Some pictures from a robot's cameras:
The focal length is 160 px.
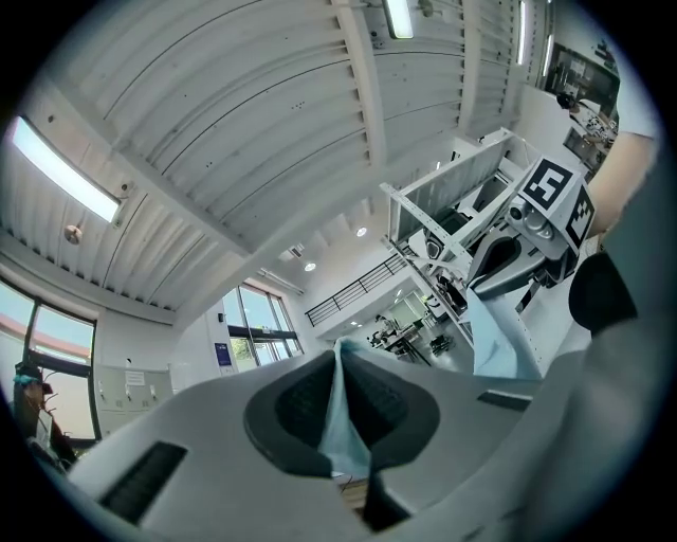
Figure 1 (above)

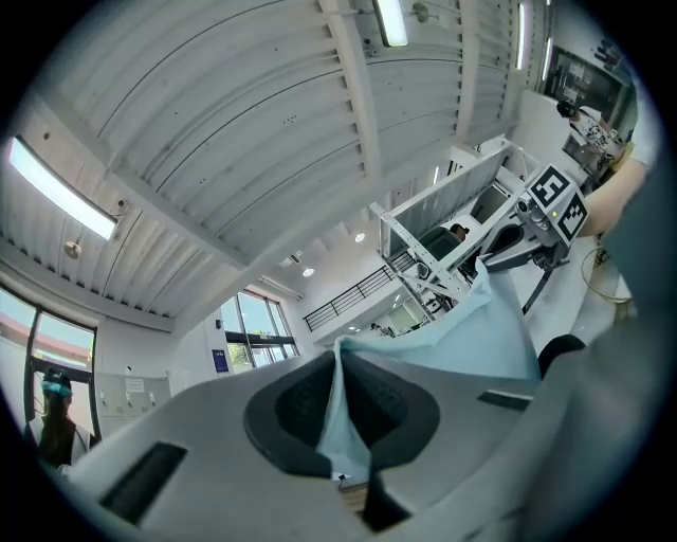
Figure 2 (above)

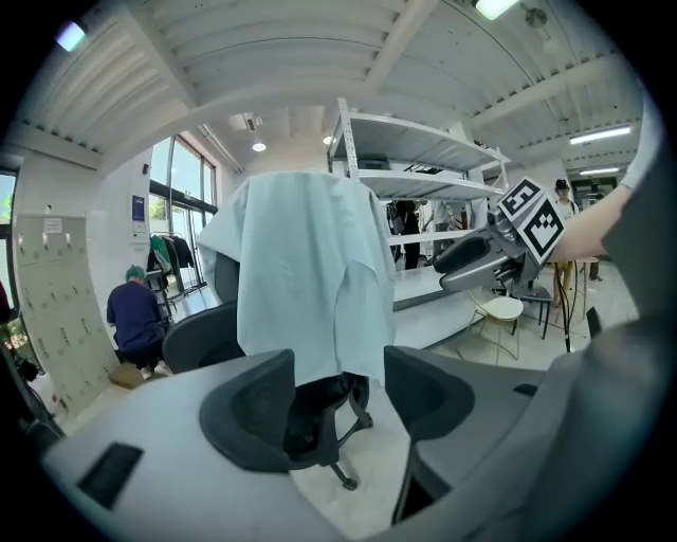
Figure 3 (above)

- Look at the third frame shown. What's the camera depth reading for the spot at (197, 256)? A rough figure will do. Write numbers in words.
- Three hundred seventy-six centimetres.
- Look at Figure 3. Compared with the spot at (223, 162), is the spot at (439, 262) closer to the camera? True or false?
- True.
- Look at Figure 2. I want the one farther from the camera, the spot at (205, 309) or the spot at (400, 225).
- The spot at (205, 309).
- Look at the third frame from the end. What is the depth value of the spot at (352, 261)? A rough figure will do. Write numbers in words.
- Six hundred ninety-four centimetres.
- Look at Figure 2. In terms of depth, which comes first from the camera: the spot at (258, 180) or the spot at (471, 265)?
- The spot at (258, 180).
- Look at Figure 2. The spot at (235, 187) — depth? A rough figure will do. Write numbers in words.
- One hundred twenty-two centimetres.
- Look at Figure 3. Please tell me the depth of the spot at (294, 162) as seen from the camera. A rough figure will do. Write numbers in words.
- Five hundred eighty-four centimetres.
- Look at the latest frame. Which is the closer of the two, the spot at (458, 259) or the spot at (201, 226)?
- The spot at (458, 259).
